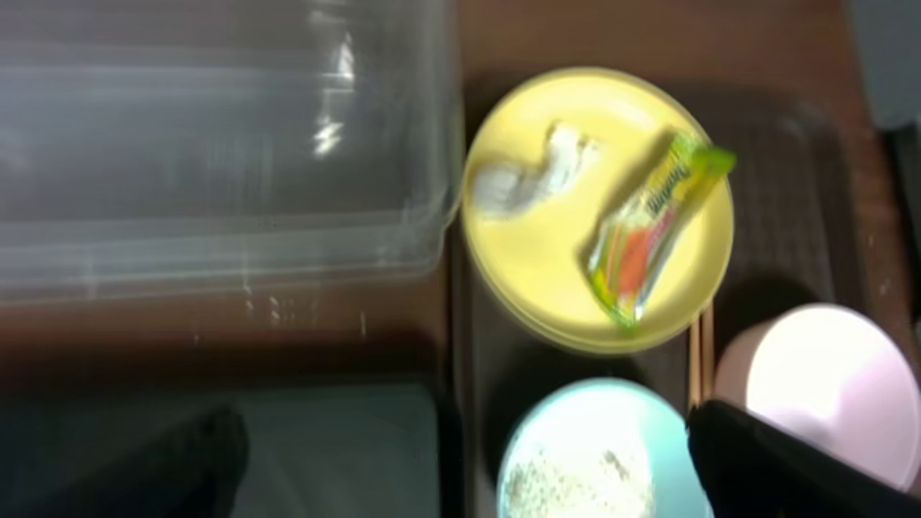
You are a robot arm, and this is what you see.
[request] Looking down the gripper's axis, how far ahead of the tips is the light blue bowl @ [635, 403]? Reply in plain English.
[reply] About 14.0 cm along the axis.
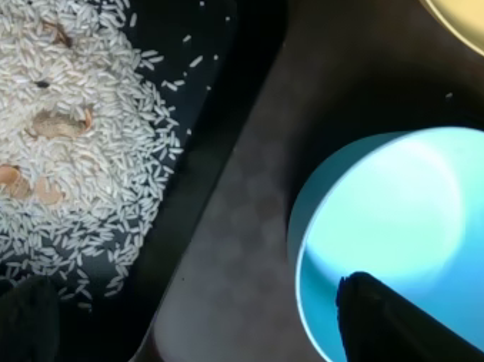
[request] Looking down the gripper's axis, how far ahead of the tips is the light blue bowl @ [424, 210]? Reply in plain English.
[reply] About 12.7 cm along the axis.
